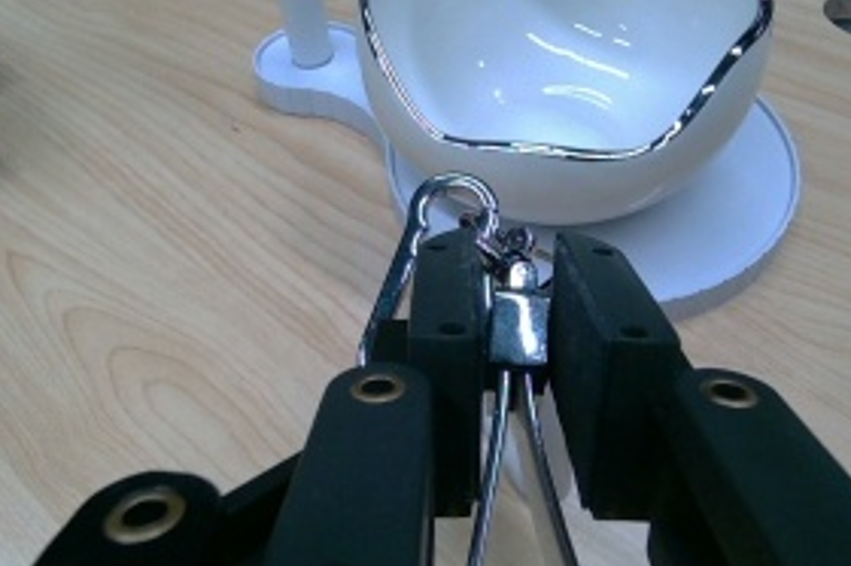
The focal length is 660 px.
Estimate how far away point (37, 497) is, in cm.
20.5
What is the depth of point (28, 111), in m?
0.329
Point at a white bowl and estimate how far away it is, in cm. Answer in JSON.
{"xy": [566, 13], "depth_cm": 27.9}
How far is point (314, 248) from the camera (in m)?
0.265
